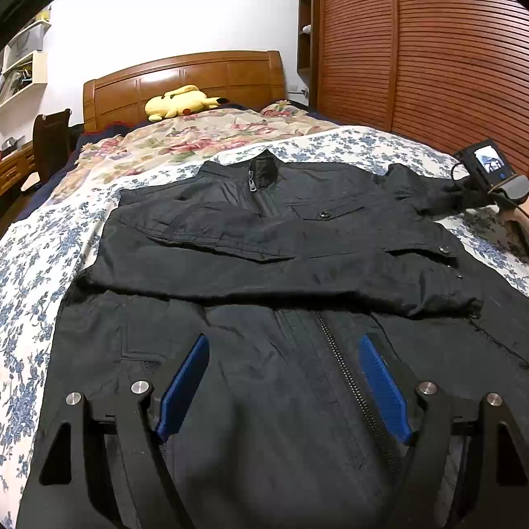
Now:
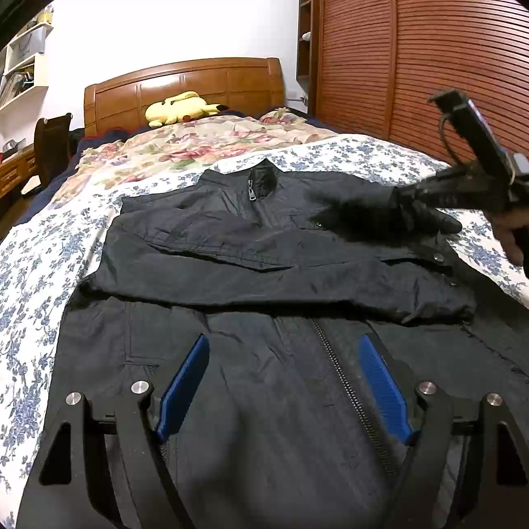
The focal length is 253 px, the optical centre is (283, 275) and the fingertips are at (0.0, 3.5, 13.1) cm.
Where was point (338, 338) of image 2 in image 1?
[341, 331]
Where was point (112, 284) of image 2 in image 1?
[109, 277]
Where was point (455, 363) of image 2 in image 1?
[461, 358]
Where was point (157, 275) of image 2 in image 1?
[154, 267]
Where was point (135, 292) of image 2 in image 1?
[132, 285]
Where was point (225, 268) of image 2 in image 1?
[225, 260]
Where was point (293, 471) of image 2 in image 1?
[295, 471]
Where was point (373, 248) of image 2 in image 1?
[377, 239]
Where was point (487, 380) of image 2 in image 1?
[493, 376]
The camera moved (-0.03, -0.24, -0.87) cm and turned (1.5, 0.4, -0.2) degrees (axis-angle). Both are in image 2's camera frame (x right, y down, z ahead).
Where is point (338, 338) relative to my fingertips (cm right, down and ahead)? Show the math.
Same point in image 1: (341, 331)
Lens distortion: small
With the camera's turn undone = (341, 331) rotated by (-1.5, -0.4, 0.2) degrees = (339, 338)
Disparity in x = 339 - 338 = 1 px, too small to triangulate
Estimated depth: about 21.0 cm
Right of the camera: about 4.7 cm
Down from the camera: about 5.4 cm
Offset = (right, down, depth) - fingertips = (4.7, 5.4, 21.0) - (0.0, 3.5, 13.1) = (4.7, 1.9, 7.9) cm
If I closed now, would that point be between the fingertips? no
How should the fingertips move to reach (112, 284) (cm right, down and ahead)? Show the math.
Same point in image 1: (109, 277)
Lens distortion: too large to triangulate
Estimated depth: about 24.3 cm
Right of the camera: about -19.6 cm
Down from the camera: about 1.0 cm
Offset = (right, down, depth) - fingertips = (-19.6, 1.0, 24.3) - (0.0, 3.5, 13.1) = (-19.6, -2.5, 11.2) cm
If I closed now, would that point be between the fingertips? no
